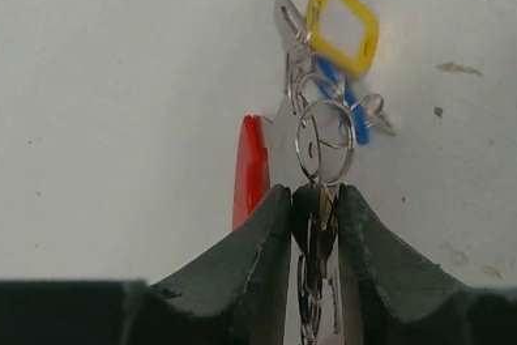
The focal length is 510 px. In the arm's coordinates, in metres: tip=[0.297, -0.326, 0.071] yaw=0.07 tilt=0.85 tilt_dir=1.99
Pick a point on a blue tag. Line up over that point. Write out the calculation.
Blue tag: at (359, 128)
Spot straight below the gripper: (367, 168)
Error right in the picture ≈ -0.003 m
Error up in the picture ≈ 0.016 m
Picture right, in the arm's axes = (cos(yaw), sin(yaw)) = (cos(0.07), sin(0.07)) = (0.998, 0.070)
Picture up, in the arm's axes = (-sin(yaw), cos(yaw)) = (-0.070, 0.998)
Move = error right * picture right + error up * picture up = -0.003 * (0.998, 0.070) + 0.016 * (-0.070, 0.998) = (-0.004, 0.016) m
New position = tip + move = (0.297, -0.326) + (-0.004, 0.016) = (0.293, -0.310) m
Distance to move = sqrt((-0.004)^2 + 0.016^2) = 0.016 m
Lined up before moving (within 0.02 m)? 0.016 < 0.02, so yes
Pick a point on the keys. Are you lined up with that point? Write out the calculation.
Keys: at (292, 29)
Spot straight below the gripper: (367, 168)
Error right in the picture ≈ -0.030 m
Error up in the picture ≈ 0.054 m
Picture right, in the arm's axes = (cos(yaw), sin(yaw)) = (cos(0.07), sin(0.07)) = (0.998, 0.070)
Picture up, in the arm's axes = (-sin(yaw), cos(yaw)) = (-0.070, 0.998)
Move = error right * picture right + error up * picture up = -0.030 * (0.998, 0.070) + 0.054 * (-0.070, 0.998) = (-0.034, 0.052) m
New position = tip + move = (0.297, -0.326) + (-0.034, 0.052) = (0.263, -0.274) m
Distance to move = sqrt((-0.034)^2 + 0.052^2) = 0.062 m
Lined up (within 0.02 m)? 0.062 >= 0.02, so no
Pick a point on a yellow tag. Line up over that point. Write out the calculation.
Yellow tag: at (344, 30)
Spot straight below the gripper: (367, 168)
Error right in the picture ≈ -0.009 m
Error up in the picture ≈ 0.053 m
Picture right, in the arm's axes = (cos(yaw), sin(yaw)) = (cos(0.07), sin(0.07)) = (0.998, 0.070)
Picture up, in the arm's axes = (-sin(yaw), cos(yaw)) = (-0.070, 0.998)
Move = error right * picture right + error up * picture up = -0.009 * (0.998, 0.070) + 0.053 * (-0.070, 0.998) = (-0.013, 0.052) m
New position = tip + move = (0.297, -0.326) + (-0.013, 0.052) = (0.284, -0.274) m
Distance to move = sqrt((-0.013)^2 + 0.052^2) = 0.054 m
Lined up before moving (within 0.02 m)? 0.054 >= 0.02, so no
